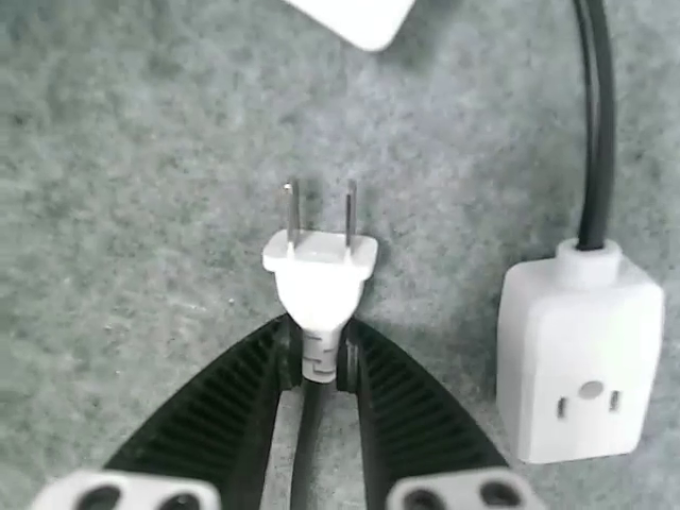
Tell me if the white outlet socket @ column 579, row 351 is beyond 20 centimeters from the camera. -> No
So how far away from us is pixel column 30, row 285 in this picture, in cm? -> Around 11.5 centimeters
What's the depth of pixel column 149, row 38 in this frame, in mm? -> Around 96 millimeters
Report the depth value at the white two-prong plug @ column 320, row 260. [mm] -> Around 101 millimeters
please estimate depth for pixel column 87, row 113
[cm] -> Around 10.1 centimeters
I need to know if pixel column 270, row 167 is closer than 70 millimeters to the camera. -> No
